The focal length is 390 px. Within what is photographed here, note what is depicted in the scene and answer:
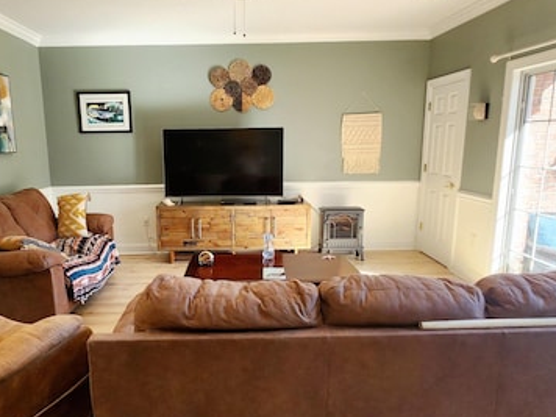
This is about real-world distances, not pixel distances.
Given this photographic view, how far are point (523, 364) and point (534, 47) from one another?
2.73 metres

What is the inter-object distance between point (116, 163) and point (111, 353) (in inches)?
149

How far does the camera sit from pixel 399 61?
4801mm

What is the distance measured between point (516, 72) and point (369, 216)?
216 cm

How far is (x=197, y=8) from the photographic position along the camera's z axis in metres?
3.49

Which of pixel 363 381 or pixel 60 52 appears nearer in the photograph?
pixel 363 381

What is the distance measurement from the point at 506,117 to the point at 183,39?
3.28m

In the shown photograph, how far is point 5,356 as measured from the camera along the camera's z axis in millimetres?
1319

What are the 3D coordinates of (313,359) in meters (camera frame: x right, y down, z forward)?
(0.09, 0.47, 1.22)

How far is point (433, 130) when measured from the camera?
4731 millimetres

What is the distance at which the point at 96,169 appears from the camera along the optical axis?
446 cm

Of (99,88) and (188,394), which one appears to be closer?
(188,394)

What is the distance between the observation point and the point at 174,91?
4.47 metres

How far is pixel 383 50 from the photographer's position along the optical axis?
4760 millimetres

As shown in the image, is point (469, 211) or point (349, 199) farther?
point (349, 199)

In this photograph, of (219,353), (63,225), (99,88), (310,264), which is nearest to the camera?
(219,353)

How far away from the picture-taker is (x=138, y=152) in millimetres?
4510

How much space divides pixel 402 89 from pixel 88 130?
373 cm

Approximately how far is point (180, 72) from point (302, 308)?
12.9 feet

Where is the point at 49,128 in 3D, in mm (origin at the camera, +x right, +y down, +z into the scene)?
(-2724, -939, 4279)

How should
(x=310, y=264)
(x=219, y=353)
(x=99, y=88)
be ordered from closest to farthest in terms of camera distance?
(x=219, y=353) < (x=310, y=264) < (x=99, y=88)

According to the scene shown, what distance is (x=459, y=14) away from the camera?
410 centimetres

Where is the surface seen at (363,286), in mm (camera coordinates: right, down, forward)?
(262, 256, 1323)
